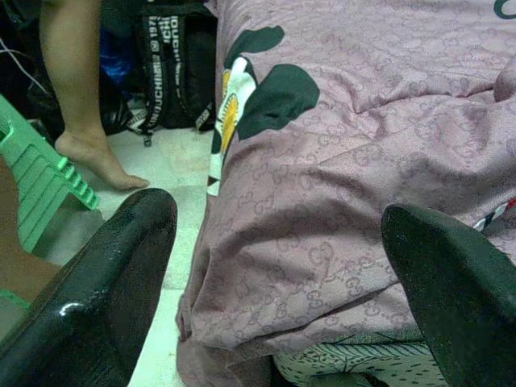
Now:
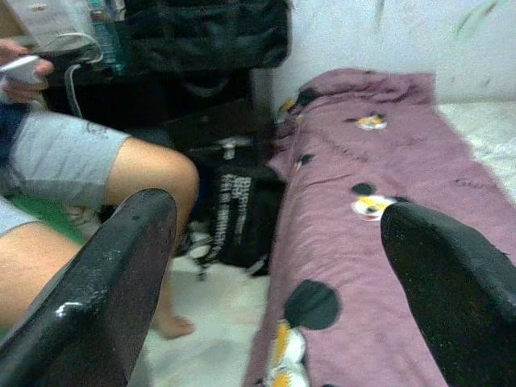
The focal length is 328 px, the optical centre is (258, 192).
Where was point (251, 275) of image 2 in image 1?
[199, 130]
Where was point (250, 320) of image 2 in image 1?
[204, 166]
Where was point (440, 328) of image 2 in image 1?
on the gripper
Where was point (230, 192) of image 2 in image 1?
[158, 38]
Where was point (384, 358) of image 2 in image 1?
[334, 47]
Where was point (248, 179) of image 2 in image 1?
[174, 18]
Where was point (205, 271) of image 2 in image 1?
[150, 138]
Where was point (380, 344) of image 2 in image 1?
[329, 42]
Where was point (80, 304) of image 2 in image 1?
on the gripper
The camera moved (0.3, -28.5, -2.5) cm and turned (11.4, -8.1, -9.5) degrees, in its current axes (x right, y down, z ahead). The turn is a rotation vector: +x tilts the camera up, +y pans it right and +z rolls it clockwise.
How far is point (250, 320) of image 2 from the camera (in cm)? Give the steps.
Same point in image 1: (204, 166)
Lens distortion: small
With the camera's turn undone = (204, 166) rotated by (-11.4, 8.1, 9.5) degrees = (250, 227)
Parallax in y = 227 - 320 = -93 px
Pixels from centre = 227 - 192 = 35 px
Depth = (focal length · move down - pixels from centre · move ahead) / parallax = (328 · (-28.5) - 35 · (-2.5)) / (-93) = (-9348 - (-87.5)) / (-93) = -9260.5 / (-93) = 99.6 cm
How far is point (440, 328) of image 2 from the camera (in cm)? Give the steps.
Same point in image 1: it moves with the camera, so can't triangulate
Depth by eye ≈ 7.3 cm
